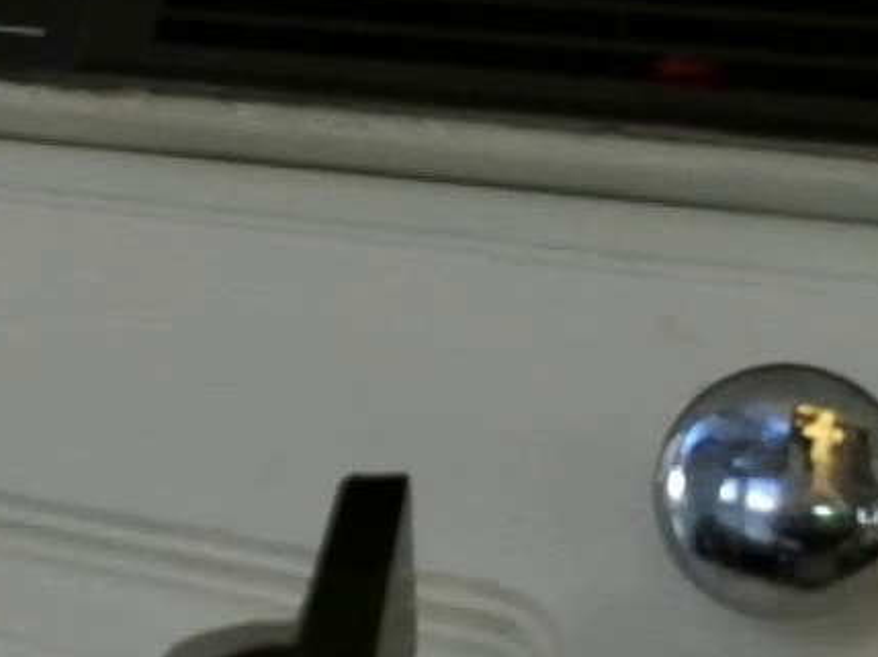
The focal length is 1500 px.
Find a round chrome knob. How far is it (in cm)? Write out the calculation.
Position in the image: (782, 492)
Opposite edges: (712, 387), (847, 580)
Apparent size = √((847 − 712)² + (580 − 387)²) = 236 px
True size ≈ 2.9 cm
Distance from the camera = focal length × true size / apparent size = 1500 × 2.9 / 236 = 18.4 cm
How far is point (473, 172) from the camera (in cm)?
23.3
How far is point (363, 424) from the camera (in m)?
0.220
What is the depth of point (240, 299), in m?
0.232
